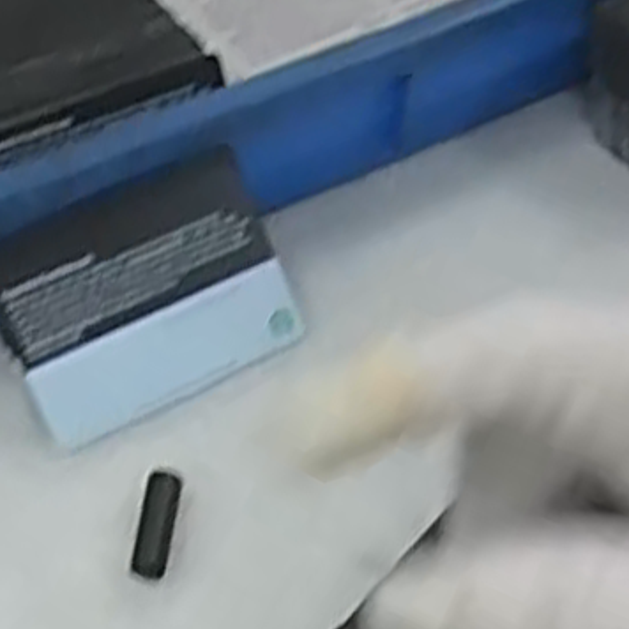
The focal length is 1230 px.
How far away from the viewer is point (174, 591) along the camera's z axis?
1.057 ft

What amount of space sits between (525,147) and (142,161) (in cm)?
15.4

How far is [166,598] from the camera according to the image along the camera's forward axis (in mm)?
321

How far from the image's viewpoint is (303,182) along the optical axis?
417 millimetres

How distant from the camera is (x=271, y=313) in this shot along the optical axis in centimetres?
37.7

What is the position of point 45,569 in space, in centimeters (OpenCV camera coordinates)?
(-7.2, 6.8, 32.5)

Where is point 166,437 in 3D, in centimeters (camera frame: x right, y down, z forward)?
(-4.3, 3.6, 35.5)

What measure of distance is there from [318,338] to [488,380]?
17.0 centimetres

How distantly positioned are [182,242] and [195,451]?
2.48 inches

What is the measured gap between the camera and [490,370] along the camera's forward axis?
211 mm

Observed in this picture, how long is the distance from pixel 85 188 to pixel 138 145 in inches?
0.78

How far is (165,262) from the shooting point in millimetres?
366

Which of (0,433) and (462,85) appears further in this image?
(462,85)

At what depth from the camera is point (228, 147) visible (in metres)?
0.370

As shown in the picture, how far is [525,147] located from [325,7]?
0.348 feet

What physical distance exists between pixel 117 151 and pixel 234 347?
0.069 m

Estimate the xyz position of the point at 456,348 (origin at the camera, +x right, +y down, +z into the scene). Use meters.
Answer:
(0.024, 0.006, 0.211)

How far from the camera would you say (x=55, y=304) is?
35.2cm

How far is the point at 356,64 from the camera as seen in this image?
1.228 feet
